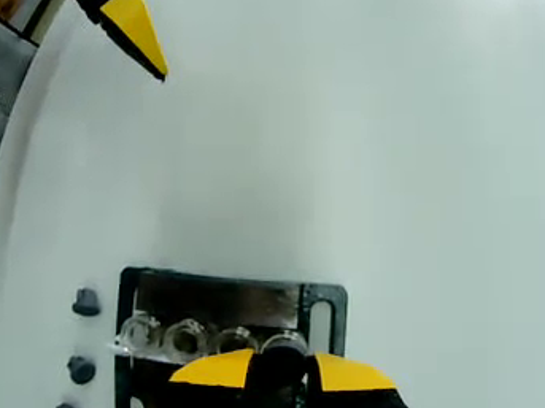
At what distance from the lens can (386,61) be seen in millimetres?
234

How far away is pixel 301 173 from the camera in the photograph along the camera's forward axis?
21.3 centimetres

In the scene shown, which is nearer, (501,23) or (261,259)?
(261,259)

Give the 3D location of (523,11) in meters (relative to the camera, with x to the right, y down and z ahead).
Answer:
(0.284, -0.213, 0.255)

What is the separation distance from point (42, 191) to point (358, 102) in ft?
0.805

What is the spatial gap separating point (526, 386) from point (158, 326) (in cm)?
25.3

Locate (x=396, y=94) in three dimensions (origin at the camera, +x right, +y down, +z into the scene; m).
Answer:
(0.091, -0.080, 0.227)

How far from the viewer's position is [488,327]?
7.20 inches

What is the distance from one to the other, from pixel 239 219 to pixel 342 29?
17.3cm

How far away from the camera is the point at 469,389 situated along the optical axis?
17.3cm

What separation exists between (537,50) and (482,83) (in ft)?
0.376

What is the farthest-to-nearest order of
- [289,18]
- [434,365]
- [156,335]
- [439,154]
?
[289,18] > [439,154] > [434,365] > [156,335]

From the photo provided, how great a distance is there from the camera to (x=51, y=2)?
1.232 metres

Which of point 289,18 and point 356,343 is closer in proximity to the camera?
point 356,343

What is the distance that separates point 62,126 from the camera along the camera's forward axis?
229 millimetres

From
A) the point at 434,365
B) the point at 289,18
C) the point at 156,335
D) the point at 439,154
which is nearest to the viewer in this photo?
the point at 156,335

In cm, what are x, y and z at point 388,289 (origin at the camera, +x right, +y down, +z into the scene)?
(7.0, 5.3, 19.3)

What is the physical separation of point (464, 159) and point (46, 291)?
1.027 feet

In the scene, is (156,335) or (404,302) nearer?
(156,335)

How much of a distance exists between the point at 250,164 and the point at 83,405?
20.6cm

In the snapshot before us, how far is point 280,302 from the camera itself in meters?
0.151

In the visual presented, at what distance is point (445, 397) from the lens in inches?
6.80

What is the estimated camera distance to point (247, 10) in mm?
251
